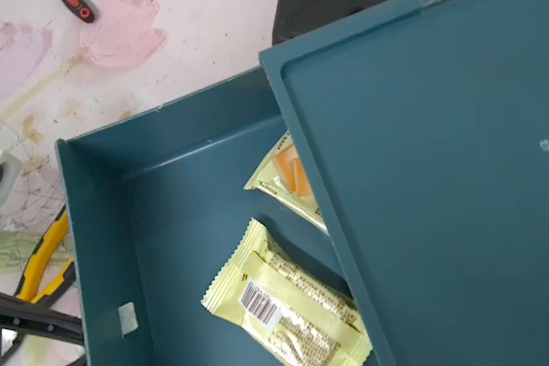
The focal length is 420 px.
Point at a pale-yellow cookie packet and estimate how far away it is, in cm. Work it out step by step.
Pixel: (297, 316)
Opposite edges: (266, 348), (322, 284)
Size in the image = √((322 − 266)² + (348 − 284)²) = 85 px
Actual size ≈ 4.7 cm
Distance = focal length × actual size ÷ size in the image = 420 × 4.7 ÷ 85 = 23.2 cm
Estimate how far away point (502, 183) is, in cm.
17.8
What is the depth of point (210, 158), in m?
0.286
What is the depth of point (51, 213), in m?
0.437
